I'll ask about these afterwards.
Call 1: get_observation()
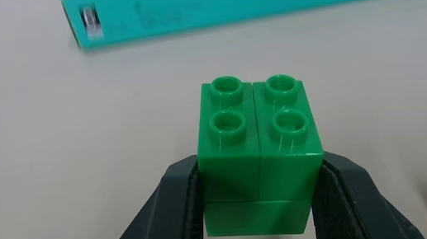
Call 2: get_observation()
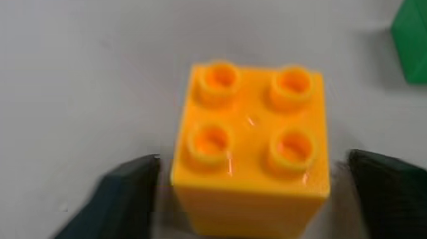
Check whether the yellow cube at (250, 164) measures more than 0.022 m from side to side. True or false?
True
